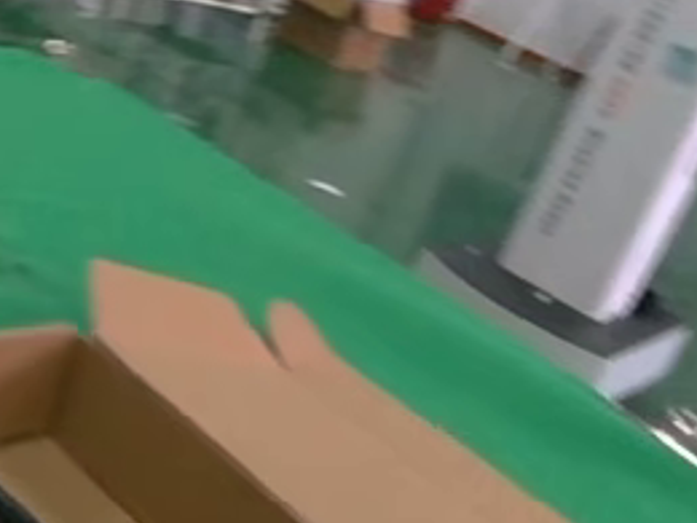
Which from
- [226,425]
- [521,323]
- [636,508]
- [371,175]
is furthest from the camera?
[371,175]

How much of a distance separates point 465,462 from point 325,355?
0.349 ft

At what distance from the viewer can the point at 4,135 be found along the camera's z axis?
2.471 ft

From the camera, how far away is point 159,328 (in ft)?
1.634

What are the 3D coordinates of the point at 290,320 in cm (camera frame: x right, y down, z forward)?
(-3.5, 3.5, 63.5)

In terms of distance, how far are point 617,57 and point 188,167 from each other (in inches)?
69.34

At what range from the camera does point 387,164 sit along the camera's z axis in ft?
13.765

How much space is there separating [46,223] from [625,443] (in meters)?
0.388

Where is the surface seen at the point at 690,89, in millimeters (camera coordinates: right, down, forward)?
(739, -375, 2321)

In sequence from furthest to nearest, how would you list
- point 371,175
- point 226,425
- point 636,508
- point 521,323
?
1. point 371,175
2. point 521,323
3. point 636,508
4. point 226,425

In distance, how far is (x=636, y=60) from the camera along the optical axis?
2.369m

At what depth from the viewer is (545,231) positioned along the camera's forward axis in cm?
253.3

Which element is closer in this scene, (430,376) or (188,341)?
(188,341)

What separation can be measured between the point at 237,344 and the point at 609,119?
6.547ft

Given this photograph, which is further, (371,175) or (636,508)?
(371,175)

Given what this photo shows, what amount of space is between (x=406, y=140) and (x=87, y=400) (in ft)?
13.934

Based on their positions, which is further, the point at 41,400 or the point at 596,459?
the point at 596,459

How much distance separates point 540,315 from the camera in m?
2.409

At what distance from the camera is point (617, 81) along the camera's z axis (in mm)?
2395

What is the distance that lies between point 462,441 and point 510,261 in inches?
79.38

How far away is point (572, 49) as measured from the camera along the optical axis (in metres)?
6.378

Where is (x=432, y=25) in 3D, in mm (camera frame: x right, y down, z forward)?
(560, -1586, 7045)

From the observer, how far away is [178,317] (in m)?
0.522
